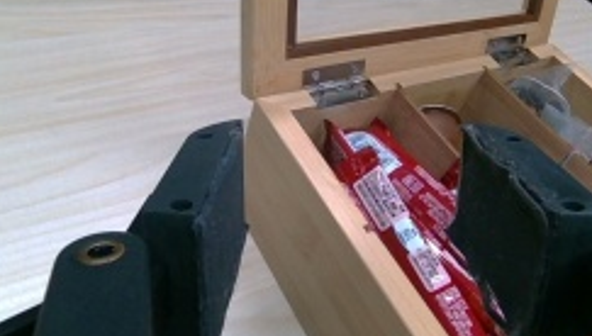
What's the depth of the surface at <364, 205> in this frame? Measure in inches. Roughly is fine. Approximately 9 inches.
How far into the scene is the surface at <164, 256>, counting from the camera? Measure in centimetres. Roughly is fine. 8 centimetres or so.
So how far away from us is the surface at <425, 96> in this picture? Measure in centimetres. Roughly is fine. The surface at <425, 96> sits about 29 centimetres away.
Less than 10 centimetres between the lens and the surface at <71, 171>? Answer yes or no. No
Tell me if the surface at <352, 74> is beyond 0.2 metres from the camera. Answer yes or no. Yes
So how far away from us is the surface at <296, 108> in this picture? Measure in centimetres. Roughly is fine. The depth is 25 centimetres.
